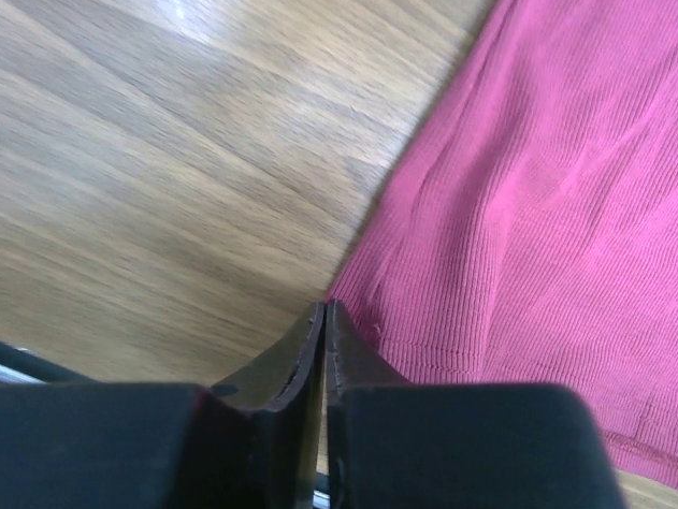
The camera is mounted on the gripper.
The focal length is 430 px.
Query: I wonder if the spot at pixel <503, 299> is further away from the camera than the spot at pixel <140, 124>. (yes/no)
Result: Yes.
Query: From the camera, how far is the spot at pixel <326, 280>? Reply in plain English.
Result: The spot at pixel <326, 280> has a depth from the camera of 154 mm.
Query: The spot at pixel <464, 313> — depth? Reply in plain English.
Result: The distance between the camera and the spot at pixel <464, 313> comes out to 153 mm.
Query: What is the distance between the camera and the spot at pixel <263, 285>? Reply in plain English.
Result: Relative to the camera, the spot at pixel <263, 285> sits at a depth of 151 mm.
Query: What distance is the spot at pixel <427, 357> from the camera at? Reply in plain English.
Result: Measured from the camera, the spot at pixel <427, 357> is 157 mm away.
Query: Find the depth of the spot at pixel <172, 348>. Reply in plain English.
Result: The distance between the lens and the spot at pixel <172, 348> is 152 mm.
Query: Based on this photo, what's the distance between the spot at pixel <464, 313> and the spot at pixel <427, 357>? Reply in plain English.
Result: From the spot at pixel <464, 313> to the spot at pixel <427, 357> it is 21 mm.
